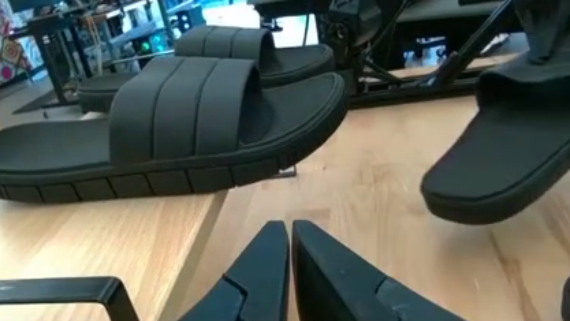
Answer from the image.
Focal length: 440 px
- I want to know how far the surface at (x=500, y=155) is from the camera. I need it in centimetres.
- 38.6 centimetres
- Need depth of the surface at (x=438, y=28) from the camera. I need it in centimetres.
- 98.1 centimetres
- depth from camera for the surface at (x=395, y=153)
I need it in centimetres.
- 58.0 centimetres
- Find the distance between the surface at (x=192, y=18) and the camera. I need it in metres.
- 4.711 metres
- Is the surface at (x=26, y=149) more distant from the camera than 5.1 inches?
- yes
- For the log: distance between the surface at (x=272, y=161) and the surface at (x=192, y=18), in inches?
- 189.9 inches
